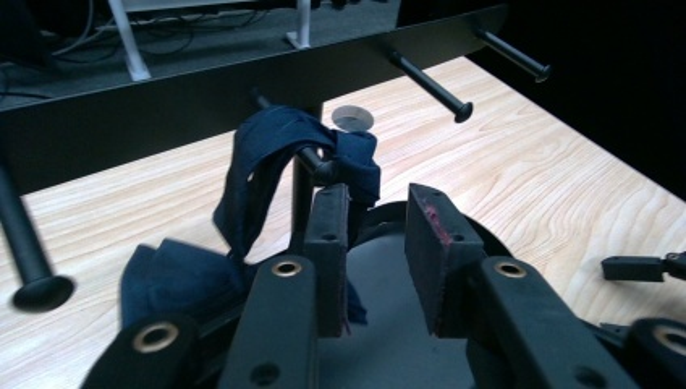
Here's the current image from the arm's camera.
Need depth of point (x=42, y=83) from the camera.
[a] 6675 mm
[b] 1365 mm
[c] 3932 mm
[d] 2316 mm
b
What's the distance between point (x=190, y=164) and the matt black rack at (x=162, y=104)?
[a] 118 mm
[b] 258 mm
b
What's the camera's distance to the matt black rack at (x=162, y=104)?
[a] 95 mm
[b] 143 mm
a
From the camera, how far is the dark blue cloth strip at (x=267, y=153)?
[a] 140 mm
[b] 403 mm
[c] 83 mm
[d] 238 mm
c
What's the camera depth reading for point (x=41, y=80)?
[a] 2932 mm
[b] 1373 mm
b
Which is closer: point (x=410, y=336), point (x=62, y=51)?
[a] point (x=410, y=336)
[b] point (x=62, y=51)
a
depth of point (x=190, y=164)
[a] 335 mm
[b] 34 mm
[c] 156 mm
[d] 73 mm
a
